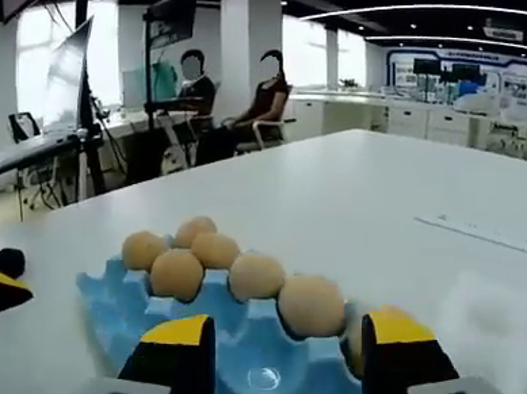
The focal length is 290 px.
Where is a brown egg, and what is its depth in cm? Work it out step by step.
Pixel: (258, 275)
Endpoints: (229, 277), (285, 277)
Apparent size = 285 − 229 = 56 px
True size ≈ 3.8 cm
Depth = focal length × true size ÷ apparent size = 290 × 3.8 ÷ 56 = 19.7 cm
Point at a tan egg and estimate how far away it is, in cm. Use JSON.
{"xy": [176, 271], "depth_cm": 18.5}
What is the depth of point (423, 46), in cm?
580.8
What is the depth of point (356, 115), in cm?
348.0
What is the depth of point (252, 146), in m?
2.22
